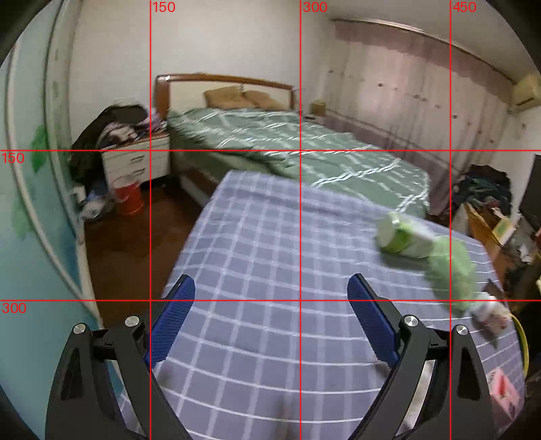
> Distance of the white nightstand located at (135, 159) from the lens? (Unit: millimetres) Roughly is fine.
1345
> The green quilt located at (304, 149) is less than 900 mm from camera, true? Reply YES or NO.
NO
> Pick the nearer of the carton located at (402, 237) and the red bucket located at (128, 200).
carton
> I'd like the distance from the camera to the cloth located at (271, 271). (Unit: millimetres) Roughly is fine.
227
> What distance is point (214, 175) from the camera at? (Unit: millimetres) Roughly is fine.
1184
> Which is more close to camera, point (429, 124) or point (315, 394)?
point (315, 394)
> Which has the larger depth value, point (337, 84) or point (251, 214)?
point (337, 84)
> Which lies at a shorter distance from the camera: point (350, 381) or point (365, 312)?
point (365, 312)
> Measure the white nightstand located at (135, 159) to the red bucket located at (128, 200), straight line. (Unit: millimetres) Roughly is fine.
344
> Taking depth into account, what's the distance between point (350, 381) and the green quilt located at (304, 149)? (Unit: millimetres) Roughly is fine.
1294
